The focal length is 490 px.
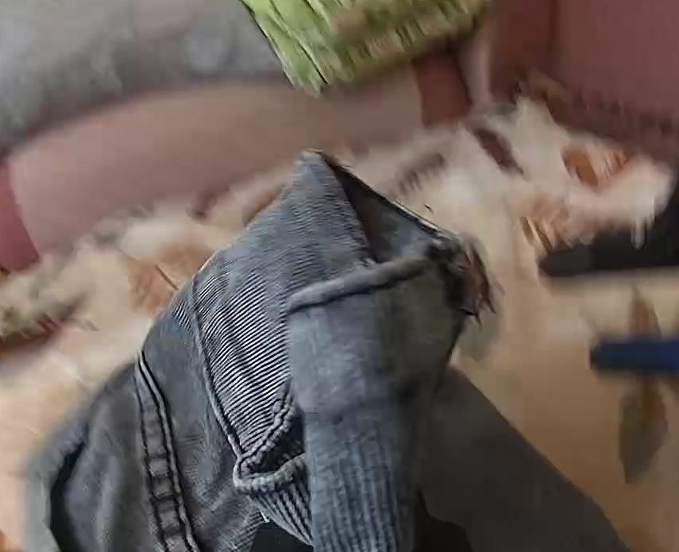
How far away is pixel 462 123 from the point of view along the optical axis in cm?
73.5

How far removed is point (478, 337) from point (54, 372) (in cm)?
33.8

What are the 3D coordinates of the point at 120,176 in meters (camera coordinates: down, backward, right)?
(-0.150, -0.635, -0.308)

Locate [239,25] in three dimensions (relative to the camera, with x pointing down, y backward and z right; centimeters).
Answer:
(-35.0, -60.2, -13.7)

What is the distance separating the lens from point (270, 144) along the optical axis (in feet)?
2.24

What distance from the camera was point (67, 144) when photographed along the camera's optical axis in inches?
24.04

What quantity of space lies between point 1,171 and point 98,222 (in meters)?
0.19

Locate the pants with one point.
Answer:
(276,383)

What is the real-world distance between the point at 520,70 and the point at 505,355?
648 mm

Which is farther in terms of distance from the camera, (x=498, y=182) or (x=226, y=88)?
(x=226, y=88)

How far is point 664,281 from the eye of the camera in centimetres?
32.0

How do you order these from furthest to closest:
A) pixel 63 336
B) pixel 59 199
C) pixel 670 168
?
1. pixel 59 199
2. pixel 670 168
3. pixel 63 336

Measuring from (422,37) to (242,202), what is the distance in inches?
14.01

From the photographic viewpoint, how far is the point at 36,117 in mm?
582

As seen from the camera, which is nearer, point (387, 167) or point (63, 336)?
point (63, 336)

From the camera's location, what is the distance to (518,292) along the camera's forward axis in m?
0.34

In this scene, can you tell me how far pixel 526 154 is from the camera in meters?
0.58

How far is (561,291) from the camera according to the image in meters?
0.33
